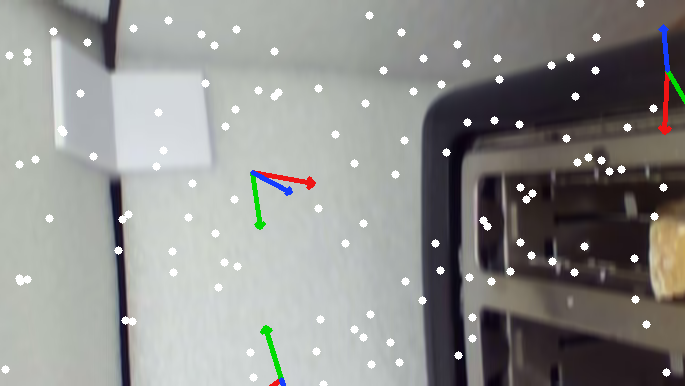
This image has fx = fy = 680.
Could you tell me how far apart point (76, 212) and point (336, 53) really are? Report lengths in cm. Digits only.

23.6

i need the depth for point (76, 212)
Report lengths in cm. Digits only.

44.2

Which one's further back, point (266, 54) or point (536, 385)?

point (266, 54)

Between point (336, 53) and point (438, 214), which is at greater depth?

point (336, 53)

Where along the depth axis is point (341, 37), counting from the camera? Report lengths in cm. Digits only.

53.8

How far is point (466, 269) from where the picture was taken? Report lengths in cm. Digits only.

39.0

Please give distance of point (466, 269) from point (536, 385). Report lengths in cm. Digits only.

7.9

